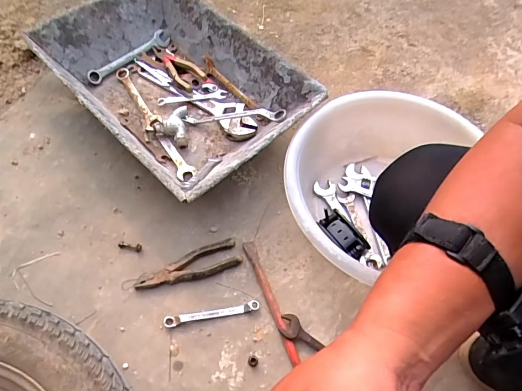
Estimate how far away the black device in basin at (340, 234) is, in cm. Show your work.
Edges: (324, 208), (367, 251)
True size parallel to the image plane ≈ 9.9 cm
Size in the image = √((367 - 324)² + (251 - 208)²) = 61 px
Focal length ≈ 370 px
Distance from the camera = focal length × true size / size in the image = 370 × 9.9 / 61 = 60.0 cm
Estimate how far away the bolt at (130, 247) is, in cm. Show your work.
Edges: (117, 245), (142, 248)
True size parallel to the image plane ≈ 4.0 cm
Size in the image = √((142 - 117)² + (248 - 245)²) = 25 px
Distance from the camera = focal length × true size / size in the image = 370 × 4.0 / 25 = 59.2 cm
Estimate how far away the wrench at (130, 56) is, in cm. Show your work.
Edges: (89, 82), (168, 36)
True size parallel to the image plane ≈ 19.1 cm
Size in the image = √((168 - 89)² + (82 - 36)²) = 91 px
Distance from the camera = focal length × true size / size in the image = 370 × 19.1 / 91 = 77.7 cm
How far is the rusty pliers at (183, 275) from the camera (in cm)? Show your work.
Edges: (133, 285), (234, 246)
True size parallel to the image plane ≈ 16.9 cm
Size in the image = √((234 - 133)² + (285 - 246)²) = 108 px
Distance from the camera = focal length × true size / size in the image = 370 × 16.9 / 108 = 57.9 cm
